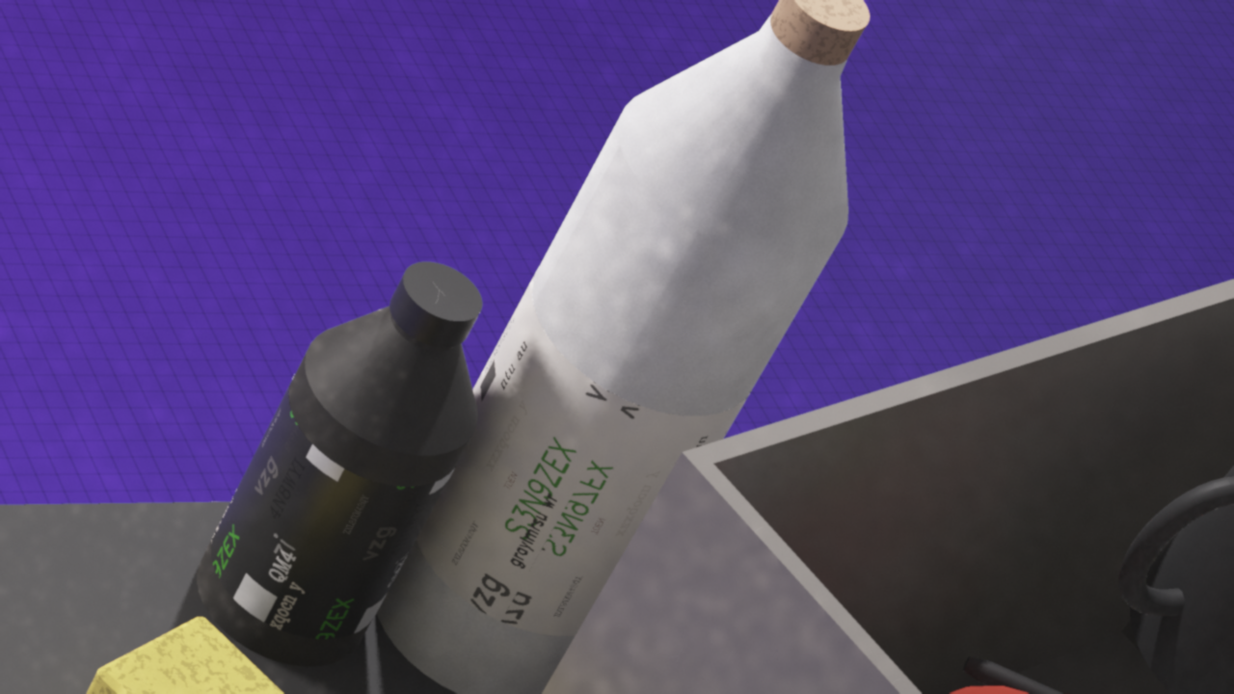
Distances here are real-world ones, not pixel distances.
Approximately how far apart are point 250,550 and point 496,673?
0.351 feet

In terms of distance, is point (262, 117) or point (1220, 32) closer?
point (262, 117)

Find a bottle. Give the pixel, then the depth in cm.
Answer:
[346,474], 164.9 cm

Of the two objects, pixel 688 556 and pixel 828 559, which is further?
pixel 828 559

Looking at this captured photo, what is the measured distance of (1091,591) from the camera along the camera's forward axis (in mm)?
1862

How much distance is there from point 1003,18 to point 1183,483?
66.02 inches

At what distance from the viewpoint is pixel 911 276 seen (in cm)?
319.0

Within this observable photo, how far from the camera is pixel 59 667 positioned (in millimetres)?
1656

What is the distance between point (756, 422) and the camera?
9.827ft

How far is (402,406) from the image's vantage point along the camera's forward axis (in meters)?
1.639

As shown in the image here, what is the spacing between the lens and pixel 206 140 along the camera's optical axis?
297.6 cm

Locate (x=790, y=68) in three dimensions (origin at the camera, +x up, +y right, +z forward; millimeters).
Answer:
(94, 59, 1587)

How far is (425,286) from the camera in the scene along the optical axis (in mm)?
1635

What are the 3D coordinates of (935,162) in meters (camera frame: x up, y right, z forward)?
(0.131, 0.225, 3.307)

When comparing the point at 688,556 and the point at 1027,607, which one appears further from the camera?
the point at 1027,607

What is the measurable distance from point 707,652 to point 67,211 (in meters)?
1.393

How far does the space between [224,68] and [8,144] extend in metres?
0.201

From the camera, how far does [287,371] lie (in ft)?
9.314
